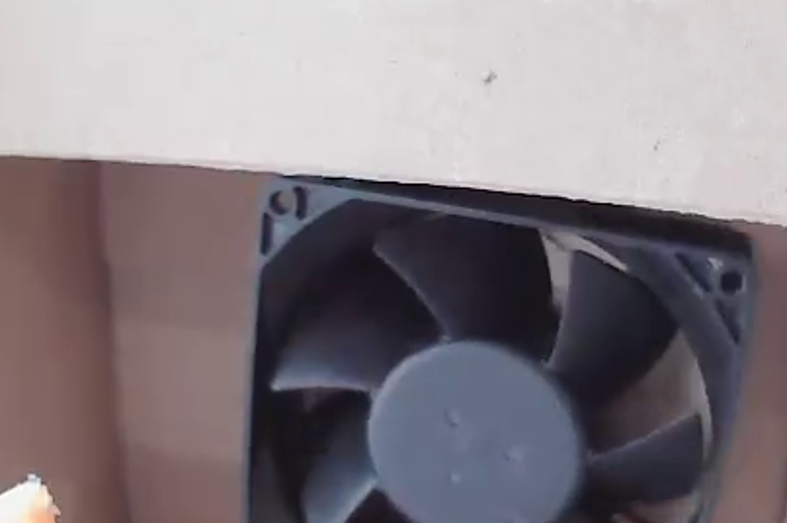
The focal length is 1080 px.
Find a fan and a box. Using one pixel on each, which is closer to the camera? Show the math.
Fan: at (444, 379), depth ~ 19.9 cm
Box: at (36, 43), depth ~ 14.6 cm
Compare the depths: 14.6 < 19.9
Closer: box
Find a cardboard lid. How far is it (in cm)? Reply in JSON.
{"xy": [686, 34], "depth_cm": 12.4}
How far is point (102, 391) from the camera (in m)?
0.257
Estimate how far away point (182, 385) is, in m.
0.257
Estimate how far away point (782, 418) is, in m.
0.217
